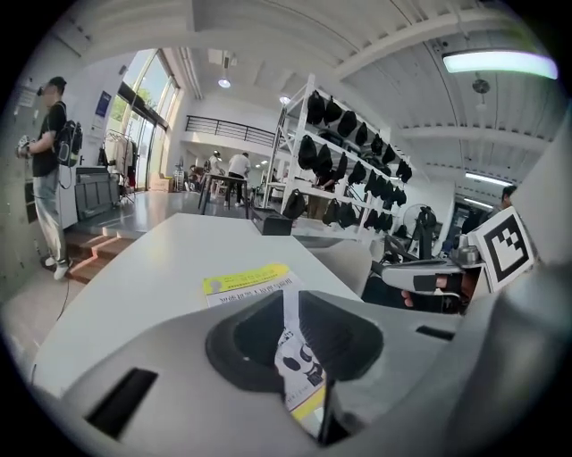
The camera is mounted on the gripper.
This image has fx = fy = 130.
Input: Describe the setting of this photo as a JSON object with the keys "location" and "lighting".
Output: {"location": "large indoor workshop or warehouse-like room", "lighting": "daylight from tall windows and ceiling lights"}
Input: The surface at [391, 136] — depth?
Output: 191.0 centimeters
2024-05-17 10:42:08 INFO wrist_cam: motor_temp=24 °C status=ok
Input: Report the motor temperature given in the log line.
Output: 24 °C
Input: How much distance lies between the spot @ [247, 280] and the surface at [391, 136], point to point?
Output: 319.7 centimeters
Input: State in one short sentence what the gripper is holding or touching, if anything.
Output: The gripper seems to be holding a strip of printed paper or plastic with white, black and yellow on it.
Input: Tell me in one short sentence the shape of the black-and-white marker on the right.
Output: The marker is square, with a blocky pattern inside a black border.
